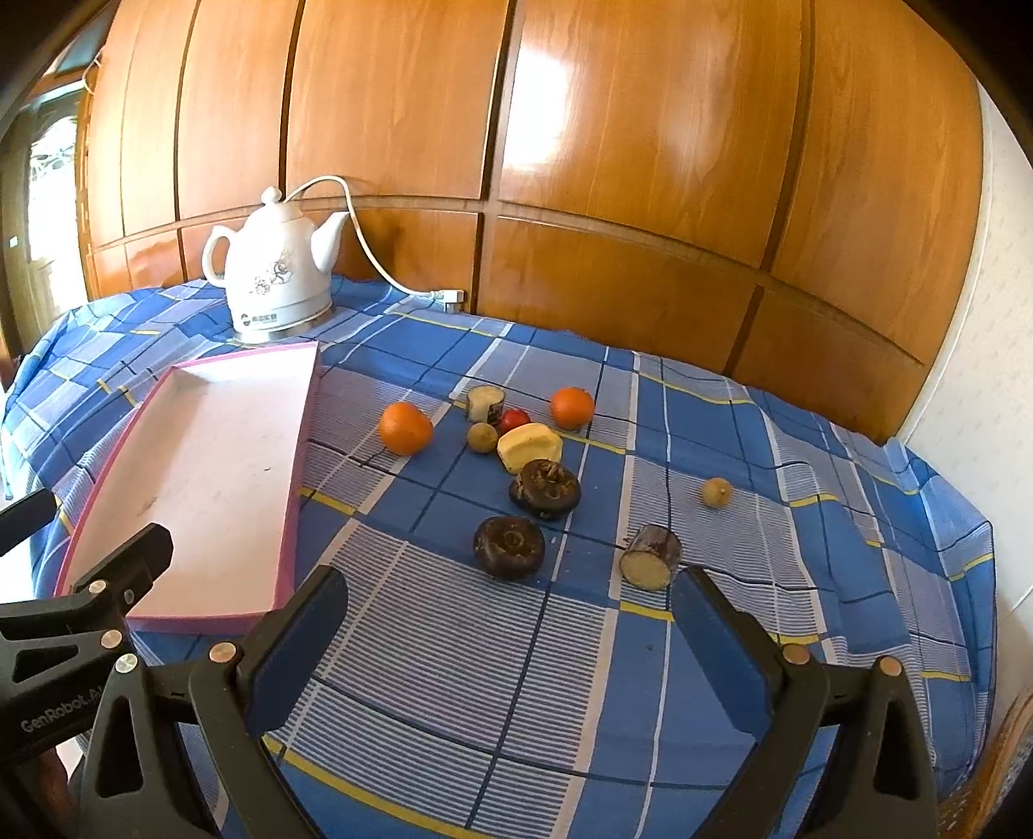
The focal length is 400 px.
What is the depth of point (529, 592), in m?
0.22
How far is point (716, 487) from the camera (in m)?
0.29
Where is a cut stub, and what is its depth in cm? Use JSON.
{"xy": [651, 560], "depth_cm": 21.8}
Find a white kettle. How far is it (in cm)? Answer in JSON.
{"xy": [281, 257], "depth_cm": 37.1}
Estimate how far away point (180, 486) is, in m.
0.23
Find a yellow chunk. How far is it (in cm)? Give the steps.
Position in the image: (532, 441)
Opposite edges: (499, 455), (560, 437)
Size in the image = √((560 - 499)² + (455 - 437)²) = 64 px
Actual size ≈ 4.8 cm
Depth = focal length × actual size / size in the image = 400 × 4.8 / 64 = 30.0 cm
